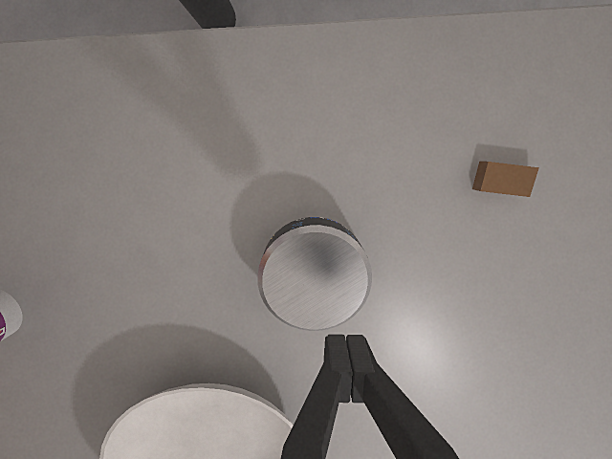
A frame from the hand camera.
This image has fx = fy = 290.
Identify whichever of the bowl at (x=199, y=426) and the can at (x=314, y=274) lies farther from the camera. the bowl
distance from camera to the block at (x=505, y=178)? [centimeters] The camera is 21.9 cm from the block at (x=505, y=178).
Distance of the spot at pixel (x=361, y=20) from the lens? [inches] Maybe 8.0 in.
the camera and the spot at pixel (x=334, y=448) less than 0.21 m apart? No.
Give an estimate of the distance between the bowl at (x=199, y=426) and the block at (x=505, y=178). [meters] About 0.348 m.
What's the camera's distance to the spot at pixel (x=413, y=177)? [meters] The spot at pixel (x=413, y=177) sits about 0.230 m away.
